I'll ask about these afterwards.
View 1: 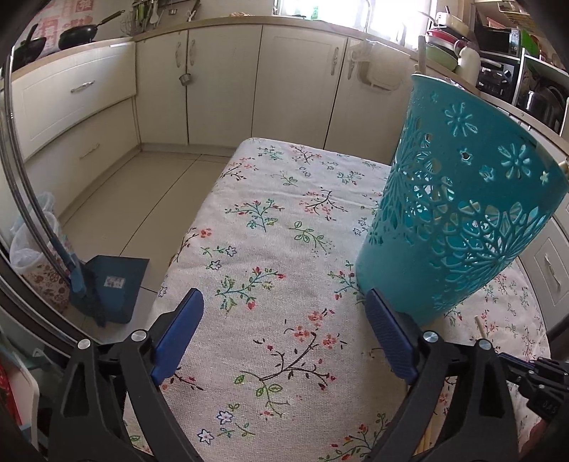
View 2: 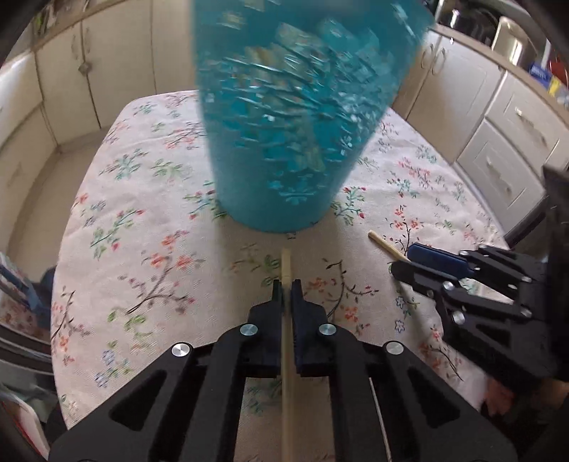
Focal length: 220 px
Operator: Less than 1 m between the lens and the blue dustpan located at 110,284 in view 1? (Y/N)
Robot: Y.
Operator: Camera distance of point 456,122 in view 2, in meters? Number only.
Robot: 0.545
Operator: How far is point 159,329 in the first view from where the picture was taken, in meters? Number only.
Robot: 0.072
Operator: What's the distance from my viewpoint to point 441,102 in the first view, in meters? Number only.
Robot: 0.065
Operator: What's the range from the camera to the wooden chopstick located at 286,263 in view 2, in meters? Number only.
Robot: 0.140
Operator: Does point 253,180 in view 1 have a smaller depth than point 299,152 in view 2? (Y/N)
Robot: N.
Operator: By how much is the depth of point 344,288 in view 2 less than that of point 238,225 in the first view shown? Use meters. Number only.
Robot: 0.056
